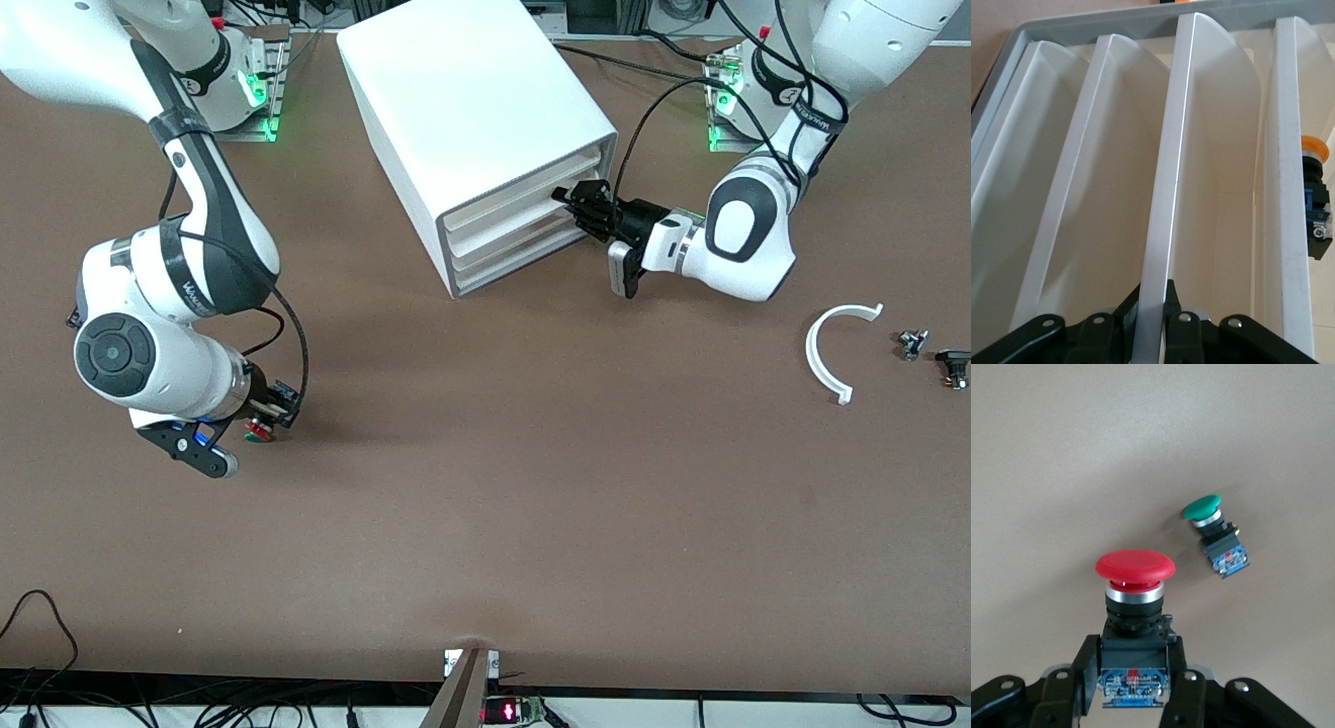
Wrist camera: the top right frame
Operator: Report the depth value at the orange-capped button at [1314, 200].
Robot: Depth: 17.1cm.
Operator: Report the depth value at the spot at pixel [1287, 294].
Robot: Depth: 12.2cm.
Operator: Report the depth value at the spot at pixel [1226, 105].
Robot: Depth: 26.4cm.
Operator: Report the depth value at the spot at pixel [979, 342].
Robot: Depth: 19.9cm.
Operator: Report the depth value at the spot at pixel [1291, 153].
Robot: Depth: 14.9cm.
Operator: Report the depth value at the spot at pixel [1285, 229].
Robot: Depth: 13.4cm.
